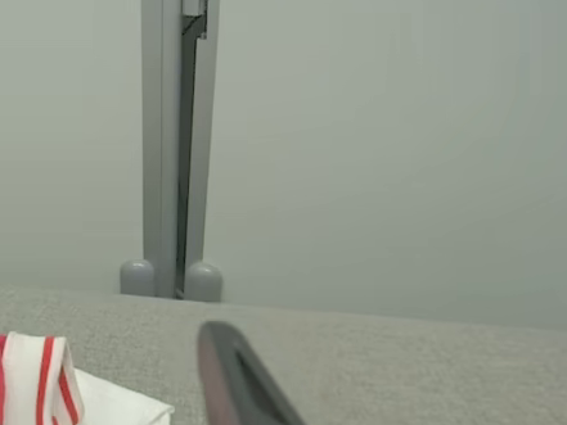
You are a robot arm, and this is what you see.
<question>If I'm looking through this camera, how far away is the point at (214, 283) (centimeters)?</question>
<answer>Approx. 65 cm.</answer>
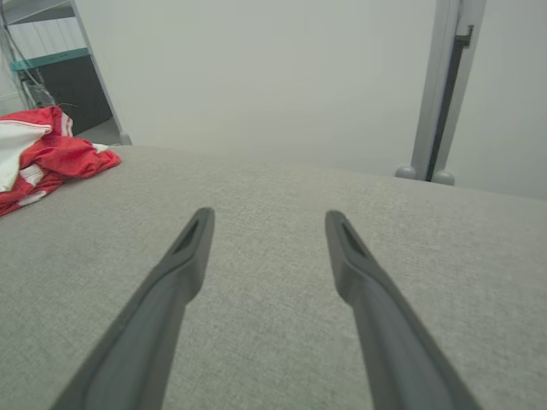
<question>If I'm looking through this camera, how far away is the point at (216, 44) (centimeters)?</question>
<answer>Approx. 64 cm.</answer>
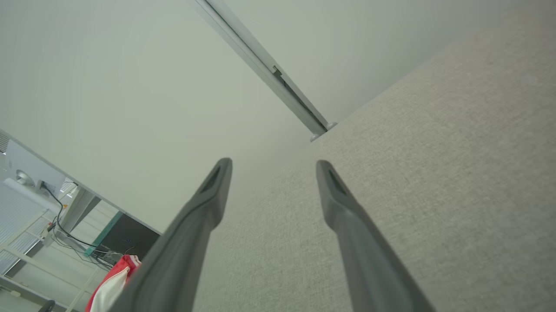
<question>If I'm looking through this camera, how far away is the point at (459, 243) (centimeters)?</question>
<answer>Approx. 14 cm.</answer>
